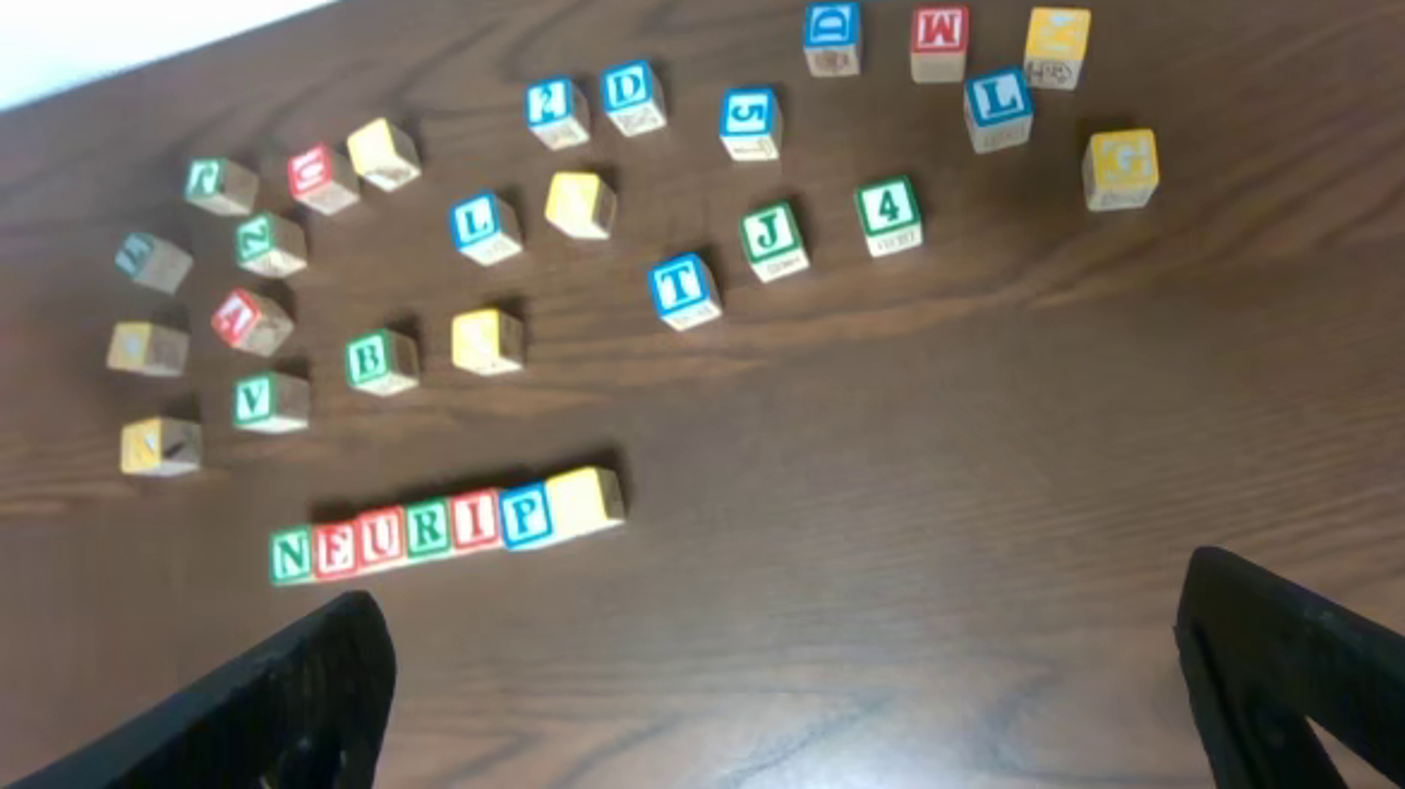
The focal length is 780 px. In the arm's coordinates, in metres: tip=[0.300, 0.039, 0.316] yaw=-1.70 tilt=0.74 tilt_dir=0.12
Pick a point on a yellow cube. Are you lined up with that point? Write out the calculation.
Yellow cube: at (487, 332)
Spot straight below the gripper: (903, 595)
Offset right in the image ~ -0.232 m
Offset up in the image ~ 0.145 m
Image right, in the arm's axes = (cos(yaw), sin(yaw)) = (cos(-1.70), sin(-1.70)) = (-0.129, -0.992)
Image up, in the arm's axes = (-sin(yaw), cos(yaw)) = (0.992, -0.129)
Move = offset right * image right + offset up * image up = -0.232 * (-0.129, -0.992) + 0.145 * (0.992, -0.129) = (0.174, 0.211) m
Goal = tip + move = (0.300, 0.039) + (0.174, 0.211) = (0.474, 0.250) m
Length of the move = sqrt(0.174**2 + 0.211**2) = 0.273 m
Lined up (within 0.02 m)? 0.273 >= 0.02, so no
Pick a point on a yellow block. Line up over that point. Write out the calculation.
Yellow block: at (1058, 25)
Spot straight below the gripper: (903, 595)
Offset right in the image ~ 0.099 m
Offset up in the image ~ 0.295 m
Image right, in the arm's axes = (cos(yaw), sin(yaw)) = (cos(-1.70), sin(-1.70)) = (-0.129, -0.992)
Image up, in the arm's axes = (-sin(yaw), cos(yaw)) = (0.992, -0.129)
Move = offset right * image right + offset up * image up = 0.099 * (-0.129, -0.992) + 0.295 * (0.992, -0.129) = (0.280, -0.136) m
Goal = tip + move = (0.300, 0.039) + (0.280, -0.136) = (0.580, -0.097) m
Length of the move = sqrt(0.280**2 + (-0.136)**2) = 0.311 m
Lined up before moving (within 0.02 m)? 0.311 >= 0.02, so no
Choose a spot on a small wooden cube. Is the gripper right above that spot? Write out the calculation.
Small wooden cube: at (1120, 169)
Spot straight below the gripper: (903, 595)
Offset right in the image ~ 0.120 m
Offset up in the image ~ 0.207 m
Image right, in the arm's axes = (cos(yaw), sin(yaw)) = (cos(-1.70), sin(-1.70)) = (-0.129, -0.992)
Image up, in the arm's axes = (-sin(yaw), cos(yaw)) = (0.992, -0.129)
Move = offset right * image right + offset up * image up = 0.120 * (-0.129, -0.992) + 0.207 * (0.992, -0.129) = (0.190, -0.146) m
Goal = tip + move = (0.300, 0.039) + (0.190, -0.146) = (0.490, -0.107) m
Length of the move = sqrt(0.190**2 + (-0.146)**2) = 0.240 m
Lined up (within 0.02 m)? 0.240 >= 0.02, so no
